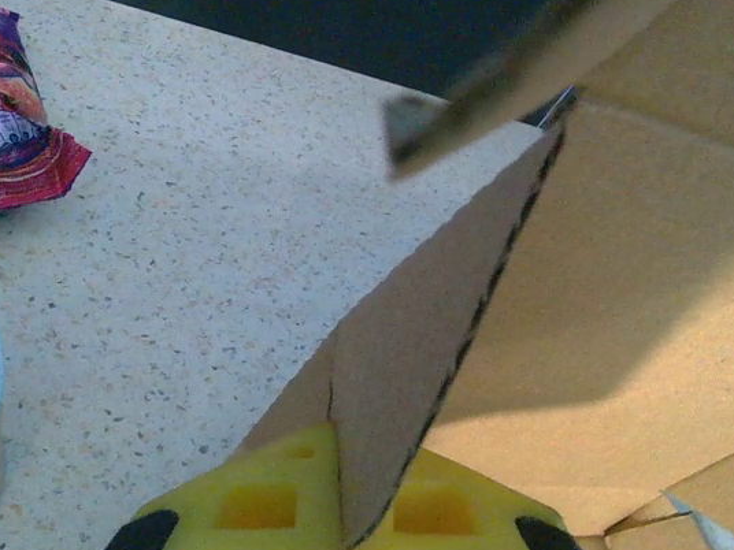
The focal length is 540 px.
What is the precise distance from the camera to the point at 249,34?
39.0cm

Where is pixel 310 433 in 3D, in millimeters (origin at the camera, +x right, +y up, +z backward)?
(-9, -26, -86)

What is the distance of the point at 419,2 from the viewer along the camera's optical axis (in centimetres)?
40.9

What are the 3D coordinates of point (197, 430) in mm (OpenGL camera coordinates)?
(-63, -57, -195)

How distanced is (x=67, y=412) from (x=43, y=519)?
3.4 cm

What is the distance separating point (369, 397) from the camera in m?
0.07

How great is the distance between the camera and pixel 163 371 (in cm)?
20.2

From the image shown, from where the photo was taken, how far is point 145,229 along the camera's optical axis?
0.784ft

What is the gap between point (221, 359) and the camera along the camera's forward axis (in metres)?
0.22

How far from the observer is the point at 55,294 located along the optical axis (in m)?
0.20

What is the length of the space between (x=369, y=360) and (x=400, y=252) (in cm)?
24.3

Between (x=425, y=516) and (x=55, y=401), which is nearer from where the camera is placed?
(x=425, y=516)

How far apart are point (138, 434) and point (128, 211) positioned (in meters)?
0.11

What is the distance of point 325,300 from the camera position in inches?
10.43

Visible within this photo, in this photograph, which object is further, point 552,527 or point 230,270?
point 230,270

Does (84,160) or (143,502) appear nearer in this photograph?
(143,502)

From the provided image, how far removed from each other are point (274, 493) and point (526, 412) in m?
0.08
